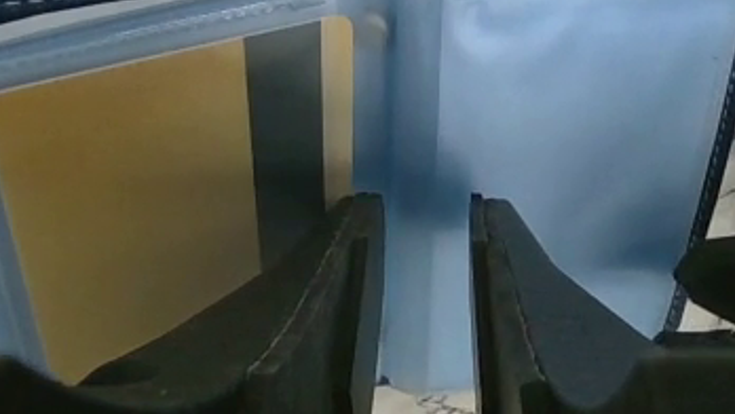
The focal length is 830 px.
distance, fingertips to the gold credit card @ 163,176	4.7 centimetres
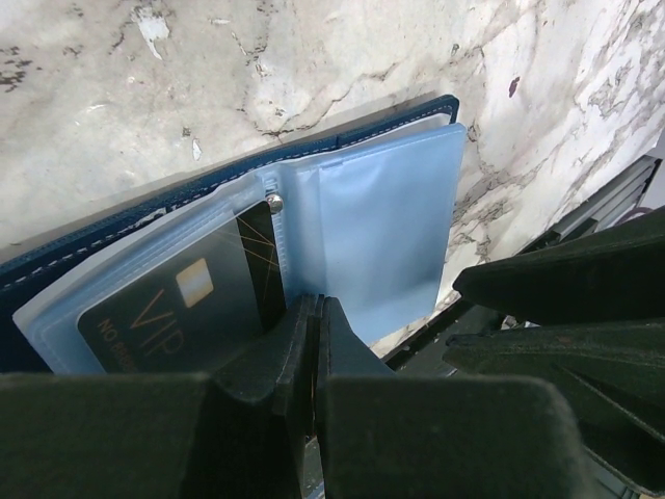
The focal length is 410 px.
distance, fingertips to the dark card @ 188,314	5.6 centimetres
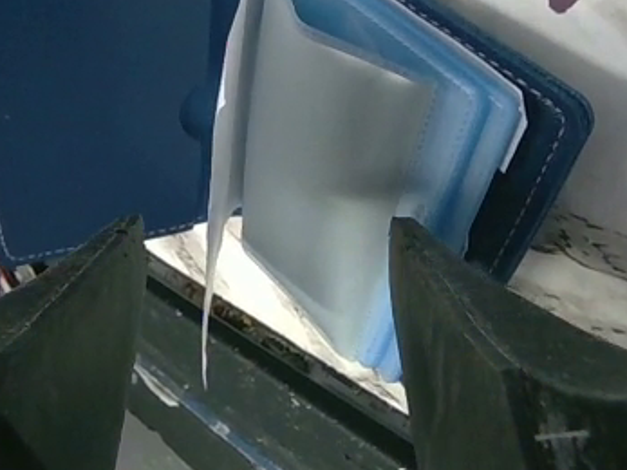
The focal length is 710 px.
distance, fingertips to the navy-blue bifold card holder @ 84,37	5.8 centimetres
